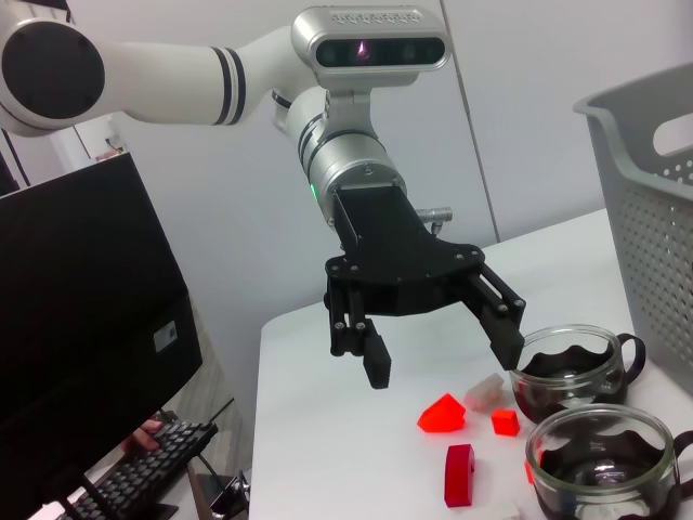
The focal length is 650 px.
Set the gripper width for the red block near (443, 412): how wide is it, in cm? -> Around 3 cm
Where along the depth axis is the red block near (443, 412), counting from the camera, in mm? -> Around 486 mm
